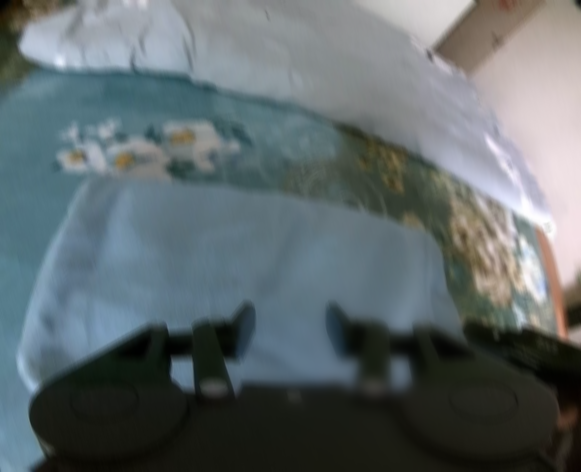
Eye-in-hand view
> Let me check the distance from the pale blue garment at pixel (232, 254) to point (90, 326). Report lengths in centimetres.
About 11.1cm, straight-line.
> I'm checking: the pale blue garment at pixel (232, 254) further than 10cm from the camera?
Yep
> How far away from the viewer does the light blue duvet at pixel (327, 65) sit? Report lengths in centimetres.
36.3cm or so.
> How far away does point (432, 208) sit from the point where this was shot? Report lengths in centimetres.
Close to 40.3cm.
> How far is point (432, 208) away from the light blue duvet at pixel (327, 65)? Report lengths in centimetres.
I get 28.7cm.
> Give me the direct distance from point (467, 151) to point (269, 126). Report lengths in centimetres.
42.5cm
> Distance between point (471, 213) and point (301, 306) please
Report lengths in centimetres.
Somewhere around 45.2cm.
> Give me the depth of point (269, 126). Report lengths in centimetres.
Somewhere near 34.0cm.
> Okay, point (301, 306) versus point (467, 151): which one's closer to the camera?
Point (301, 306) is nearer.
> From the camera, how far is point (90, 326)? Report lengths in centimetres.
Point (90, 326) sits about 12.8cm away.
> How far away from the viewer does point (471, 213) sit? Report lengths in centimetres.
Looks like 46.0cm.
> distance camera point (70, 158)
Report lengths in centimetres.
Close to 21.8cm.
